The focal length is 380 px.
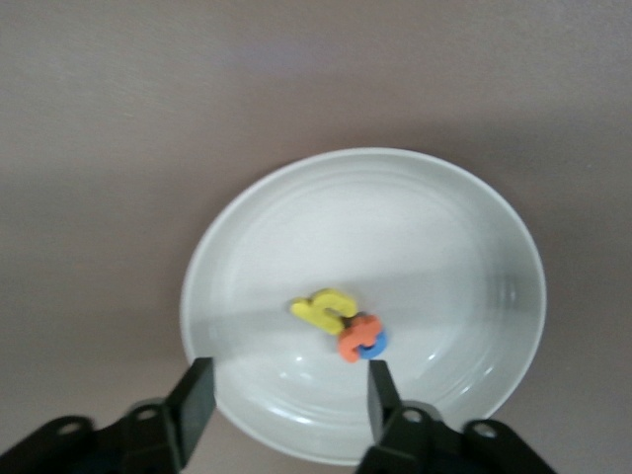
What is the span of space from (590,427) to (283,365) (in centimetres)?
21.7

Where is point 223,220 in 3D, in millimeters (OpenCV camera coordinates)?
(-46, -9, 187)

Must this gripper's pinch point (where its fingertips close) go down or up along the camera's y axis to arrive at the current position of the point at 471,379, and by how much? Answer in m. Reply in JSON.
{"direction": "down", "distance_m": 0.027}

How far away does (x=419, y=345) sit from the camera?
0.772ft

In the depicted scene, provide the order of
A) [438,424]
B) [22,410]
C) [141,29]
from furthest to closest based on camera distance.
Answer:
[22,410]
[141,29]
[438,424]

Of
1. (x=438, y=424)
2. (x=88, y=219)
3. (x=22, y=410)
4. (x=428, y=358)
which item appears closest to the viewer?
(x=438, y=424)

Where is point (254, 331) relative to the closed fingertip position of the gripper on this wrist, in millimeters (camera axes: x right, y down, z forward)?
(-28, -4, 66)

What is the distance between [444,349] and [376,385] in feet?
0.394

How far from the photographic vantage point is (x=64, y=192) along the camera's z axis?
0.210m

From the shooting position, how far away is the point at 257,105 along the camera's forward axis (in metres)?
0.194

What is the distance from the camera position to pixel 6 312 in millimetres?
235

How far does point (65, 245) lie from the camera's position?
8.68 inches

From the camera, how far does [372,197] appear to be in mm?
202

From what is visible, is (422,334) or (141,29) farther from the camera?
(422,334)

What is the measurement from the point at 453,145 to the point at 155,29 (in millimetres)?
160

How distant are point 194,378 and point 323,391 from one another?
0.131 m

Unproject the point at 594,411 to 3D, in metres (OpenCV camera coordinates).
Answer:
(0.188, 0.118, 0.258)

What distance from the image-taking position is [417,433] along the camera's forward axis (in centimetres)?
10.4

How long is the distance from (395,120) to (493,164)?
5.9 cm

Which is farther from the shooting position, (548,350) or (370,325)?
(548,350)

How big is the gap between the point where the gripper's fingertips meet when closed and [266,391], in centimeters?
9.0

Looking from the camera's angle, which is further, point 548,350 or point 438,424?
point 548,350

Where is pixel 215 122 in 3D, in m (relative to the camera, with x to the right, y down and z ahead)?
(-0.053, -0.060, 0.197)

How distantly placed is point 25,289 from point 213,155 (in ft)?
0.481

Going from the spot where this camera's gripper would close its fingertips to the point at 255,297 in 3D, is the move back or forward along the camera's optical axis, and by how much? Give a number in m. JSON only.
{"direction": "forward", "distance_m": 0.059}

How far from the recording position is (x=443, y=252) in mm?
215

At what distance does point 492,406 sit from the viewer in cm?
22.6
